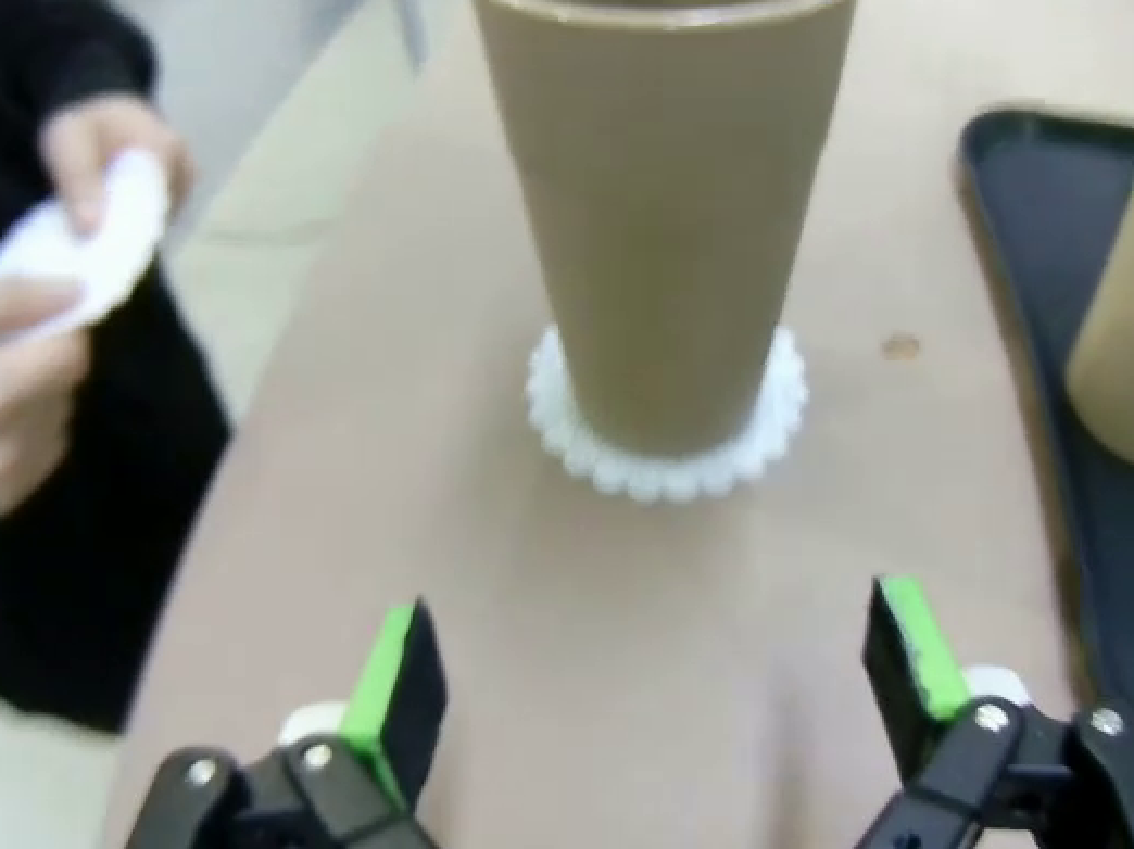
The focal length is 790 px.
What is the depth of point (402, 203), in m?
0.358
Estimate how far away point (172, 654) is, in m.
0.218
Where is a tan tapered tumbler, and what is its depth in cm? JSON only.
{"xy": [659, 179], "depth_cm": 15.6}
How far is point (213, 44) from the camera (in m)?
2.227
